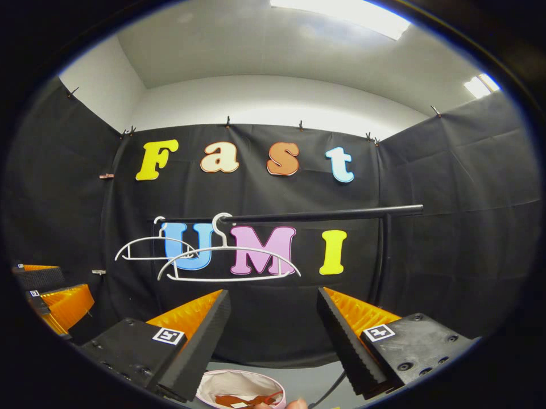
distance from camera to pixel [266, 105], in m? approx. 1.676 meters
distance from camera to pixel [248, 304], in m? approx. 0.838 meters
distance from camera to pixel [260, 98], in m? approx. 1.718 meters
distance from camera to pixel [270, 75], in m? approx. 1.896 meters
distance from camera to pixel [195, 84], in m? approx. 1.605 meters
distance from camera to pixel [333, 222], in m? approx. 1.025 meters
